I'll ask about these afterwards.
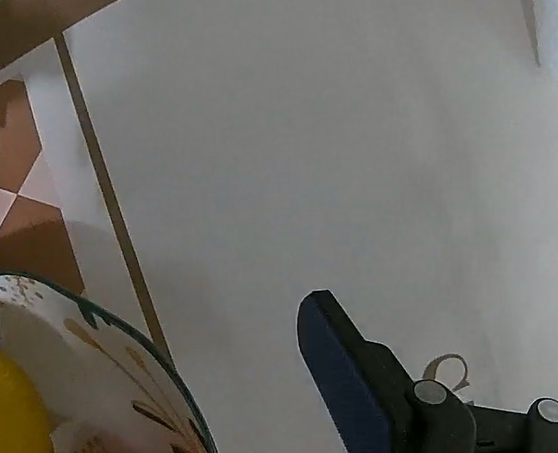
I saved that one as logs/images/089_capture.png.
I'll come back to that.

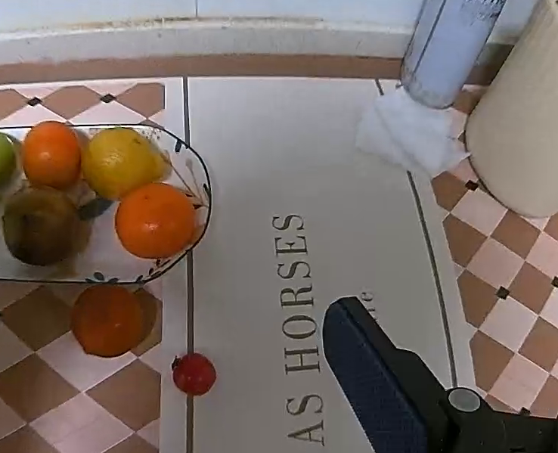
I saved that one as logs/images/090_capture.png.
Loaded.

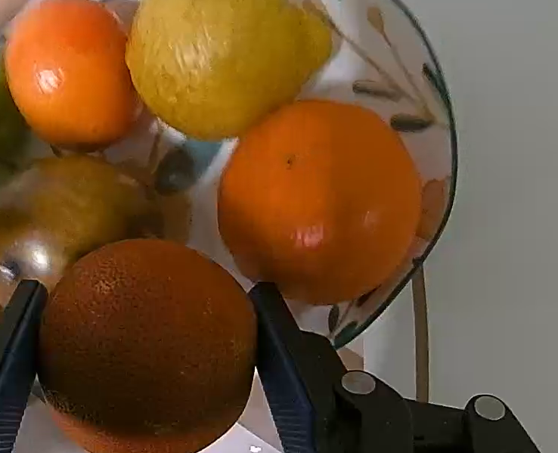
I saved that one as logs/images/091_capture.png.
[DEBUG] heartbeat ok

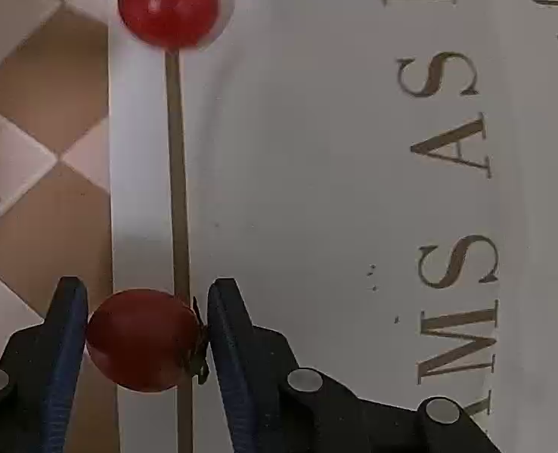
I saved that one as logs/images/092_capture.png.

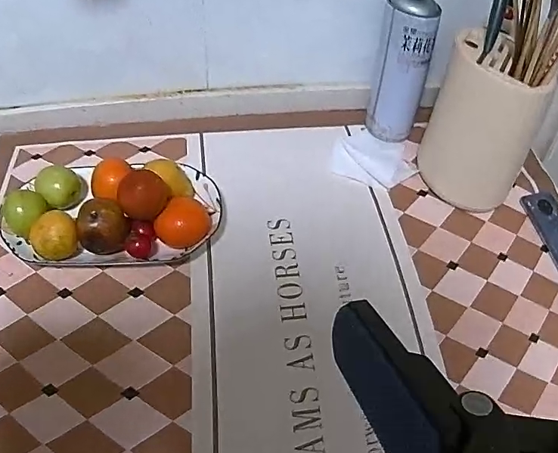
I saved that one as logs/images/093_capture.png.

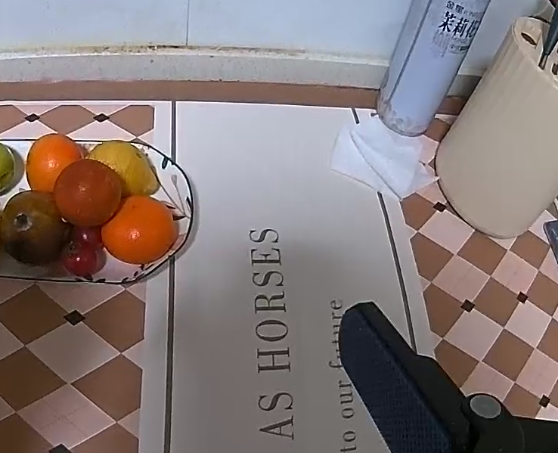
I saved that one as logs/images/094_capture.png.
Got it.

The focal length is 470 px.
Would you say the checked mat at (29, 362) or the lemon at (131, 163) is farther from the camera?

The lemon.

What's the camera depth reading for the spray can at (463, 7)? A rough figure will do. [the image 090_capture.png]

Approx. 402 millimetres.

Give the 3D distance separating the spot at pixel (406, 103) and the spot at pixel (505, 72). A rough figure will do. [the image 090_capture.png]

Approx. 126 millimetres.

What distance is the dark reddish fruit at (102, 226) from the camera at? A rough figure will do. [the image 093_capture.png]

Approx. 475 millimetres.

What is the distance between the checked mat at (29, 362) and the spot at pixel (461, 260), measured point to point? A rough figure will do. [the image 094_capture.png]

Approx. 437 millimetres.

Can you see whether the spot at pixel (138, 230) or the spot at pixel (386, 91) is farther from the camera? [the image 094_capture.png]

The spot at pixel (386, 91).

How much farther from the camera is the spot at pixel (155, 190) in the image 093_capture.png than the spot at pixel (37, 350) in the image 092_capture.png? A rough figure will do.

407 millimetres.

